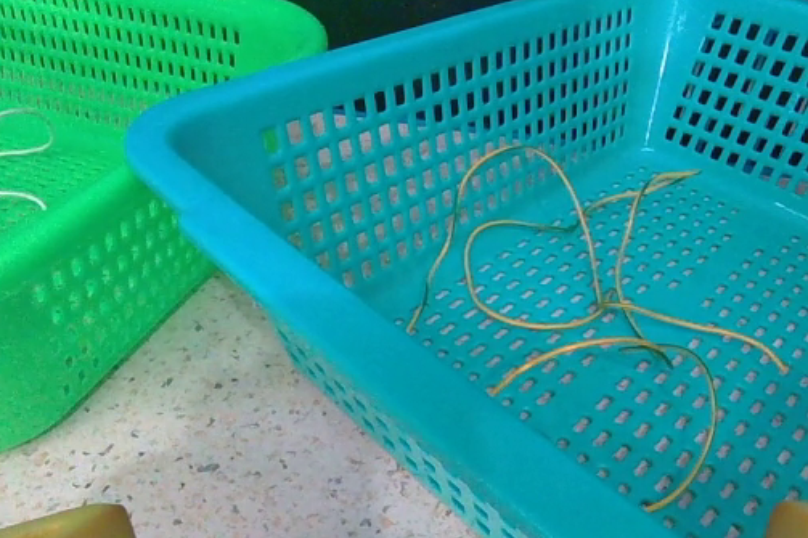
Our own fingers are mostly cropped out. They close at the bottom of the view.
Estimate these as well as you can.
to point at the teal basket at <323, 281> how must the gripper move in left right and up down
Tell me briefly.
Roughly 1.1 inches left and 0.6 inches up.
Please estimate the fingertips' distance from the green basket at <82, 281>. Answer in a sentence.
That's about 6.1 inches.
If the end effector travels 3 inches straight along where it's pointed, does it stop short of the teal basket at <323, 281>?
no
